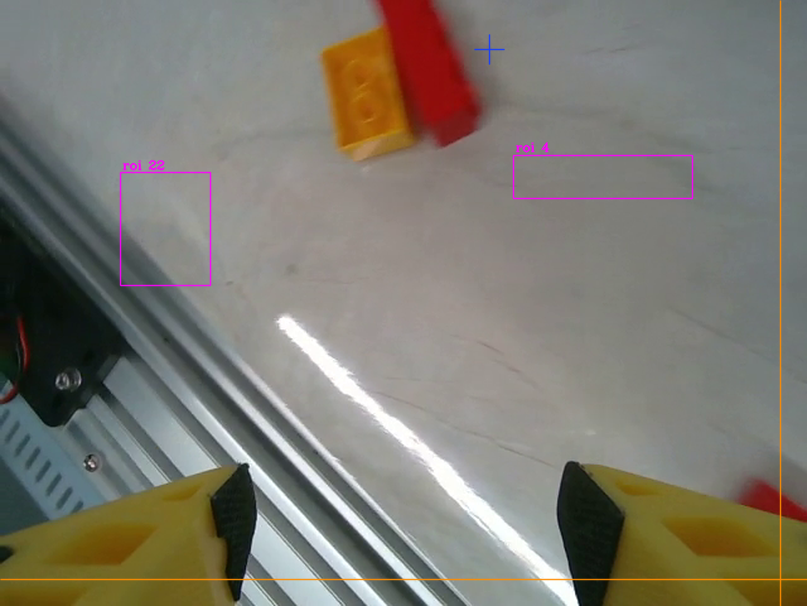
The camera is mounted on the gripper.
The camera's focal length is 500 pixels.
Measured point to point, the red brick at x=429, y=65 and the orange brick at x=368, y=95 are 3 centimeters apart.
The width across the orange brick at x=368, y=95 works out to 3 centimeters.
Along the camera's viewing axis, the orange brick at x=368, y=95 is 21 centimeters out.
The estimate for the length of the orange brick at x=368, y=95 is 5 centimeters.
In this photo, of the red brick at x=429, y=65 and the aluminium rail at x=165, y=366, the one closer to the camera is the red brick.
